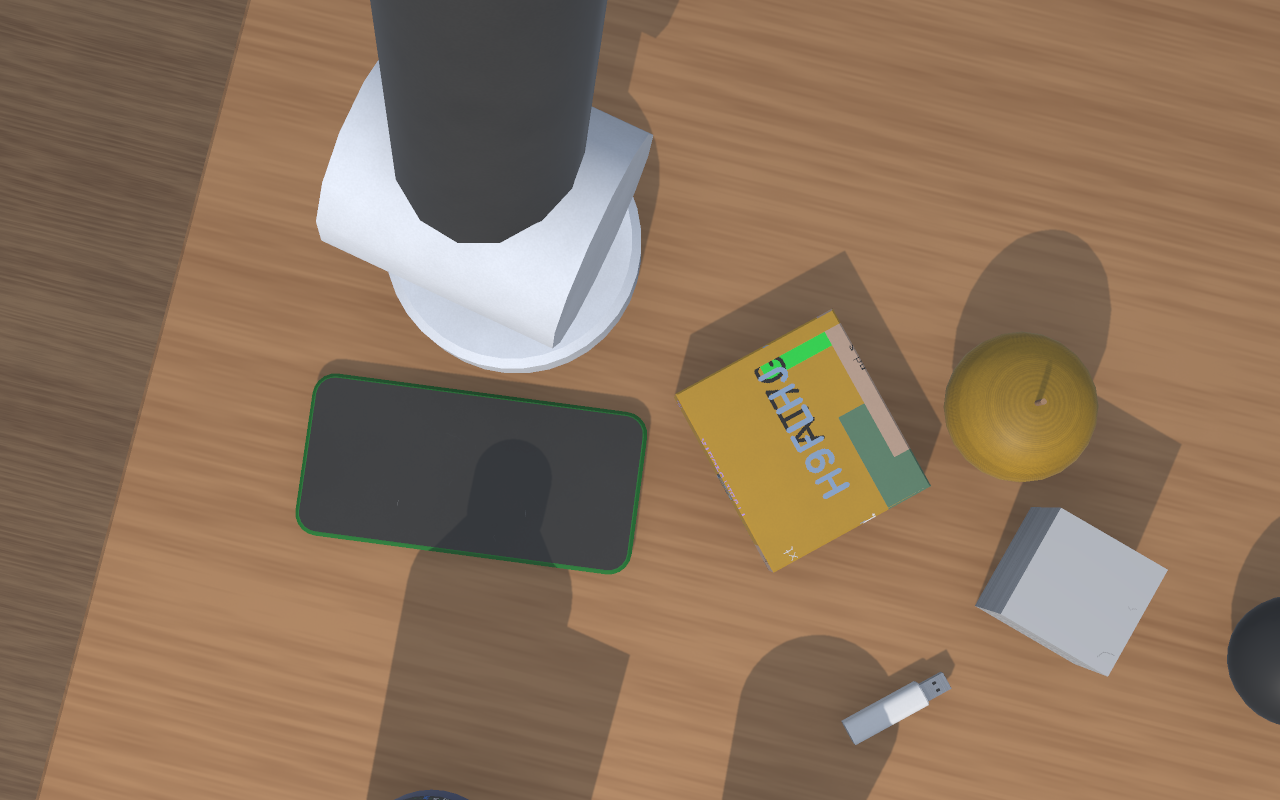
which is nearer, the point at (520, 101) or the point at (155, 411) The point at (520, 101)
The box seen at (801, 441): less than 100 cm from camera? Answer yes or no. Yes
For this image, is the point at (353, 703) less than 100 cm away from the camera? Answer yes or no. Yes
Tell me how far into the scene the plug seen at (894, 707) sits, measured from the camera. 70.7 cm
